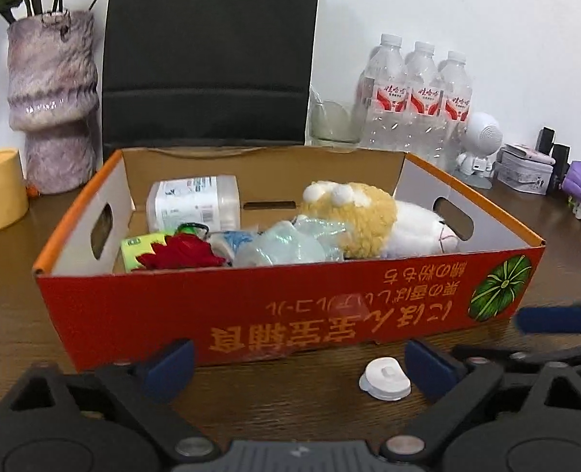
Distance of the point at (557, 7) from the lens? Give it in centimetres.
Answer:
The distance between the lens and the point at (557, 7) is 49.4 centimetres.
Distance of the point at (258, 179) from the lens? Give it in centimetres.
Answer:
The distance between the lens and the point at (258, 179) is 38.2 centimetres.
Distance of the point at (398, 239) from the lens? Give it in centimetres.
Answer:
The distance between the lens and the point at (398, 239) is 26.4 centimetres.
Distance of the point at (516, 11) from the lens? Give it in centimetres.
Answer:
The distance between the lens and the point at (516, 11) is 49.7 centimetres.
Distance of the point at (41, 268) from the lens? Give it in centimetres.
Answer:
The distance between the lens and the point at (41, 268) is 14.6 centimetres.
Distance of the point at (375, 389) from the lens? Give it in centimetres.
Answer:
The distance between the lens and the point at (375, 389) is 18.2 centimetres.
